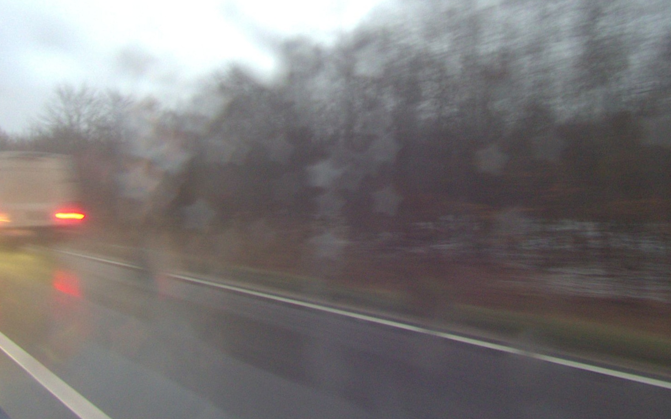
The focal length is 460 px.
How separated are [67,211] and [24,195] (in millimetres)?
863

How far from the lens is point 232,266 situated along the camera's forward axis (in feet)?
58.1

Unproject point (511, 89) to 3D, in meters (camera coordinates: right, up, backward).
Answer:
(4.41, 2.91, -11.15)

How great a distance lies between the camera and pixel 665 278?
50.6 ft

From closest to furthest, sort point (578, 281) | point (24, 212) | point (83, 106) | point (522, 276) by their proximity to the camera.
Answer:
point (24, 212)
point (578, 281)
point (522, 276)
point (83, 106)

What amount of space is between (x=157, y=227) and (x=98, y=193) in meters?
16.4

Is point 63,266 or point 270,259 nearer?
point 63,266

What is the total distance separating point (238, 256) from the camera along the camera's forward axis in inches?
704

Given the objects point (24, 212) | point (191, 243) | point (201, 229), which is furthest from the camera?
point (201, 229)

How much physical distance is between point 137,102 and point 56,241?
32.4m

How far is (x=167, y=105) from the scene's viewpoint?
126ft

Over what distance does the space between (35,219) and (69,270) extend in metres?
1.30

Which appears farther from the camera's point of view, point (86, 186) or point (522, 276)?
point (522, 276)

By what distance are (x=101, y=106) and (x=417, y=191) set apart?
37.4 meters

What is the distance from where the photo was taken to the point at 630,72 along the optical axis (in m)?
8.96

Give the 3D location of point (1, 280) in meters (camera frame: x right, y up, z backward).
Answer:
(-6.45, -1.34, -9.23)

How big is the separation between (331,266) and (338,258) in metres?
2.74

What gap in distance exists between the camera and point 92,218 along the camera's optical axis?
11.0 metres

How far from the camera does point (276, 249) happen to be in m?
16.4

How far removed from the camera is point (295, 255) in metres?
15.8

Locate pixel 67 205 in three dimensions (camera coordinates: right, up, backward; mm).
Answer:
(-6046, 106, -10614)

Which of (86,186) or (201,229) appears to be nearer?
(86,186)

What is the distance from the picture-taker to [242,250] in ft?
57.1
